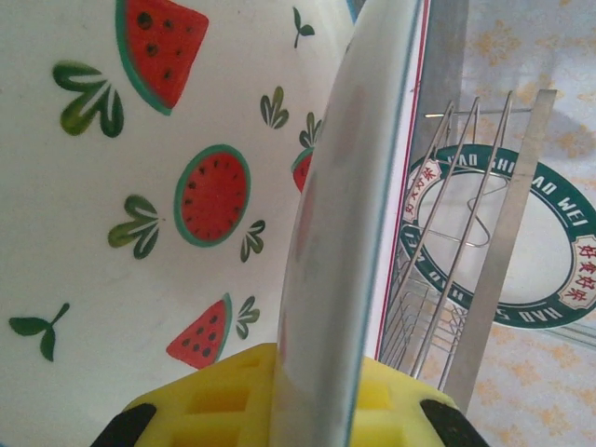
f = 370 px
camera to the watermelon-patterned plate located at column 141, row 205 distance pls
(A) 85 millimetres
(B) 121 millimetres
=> B
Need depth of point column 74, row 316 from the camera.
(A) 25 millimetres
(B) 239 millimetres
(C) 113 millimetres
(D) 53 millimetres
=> C
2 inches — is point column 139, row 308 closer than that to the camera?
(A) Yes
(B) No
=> B
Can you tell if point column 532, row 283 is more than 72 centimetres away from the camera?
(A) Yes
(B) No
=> B
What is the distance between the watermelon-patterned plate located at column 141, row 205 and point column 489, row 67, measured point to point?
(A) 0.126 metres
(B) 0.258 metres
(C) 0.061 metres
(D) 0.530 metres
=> D
